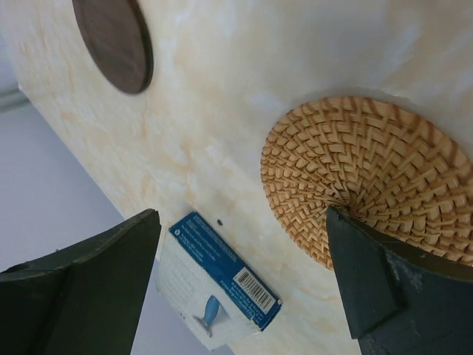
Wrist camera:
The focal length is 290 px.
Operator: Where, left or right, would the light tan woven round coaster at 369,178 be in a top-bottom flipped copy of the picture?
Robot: Right.
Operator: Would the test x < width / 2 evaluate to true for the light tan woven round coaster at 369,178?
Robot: No.
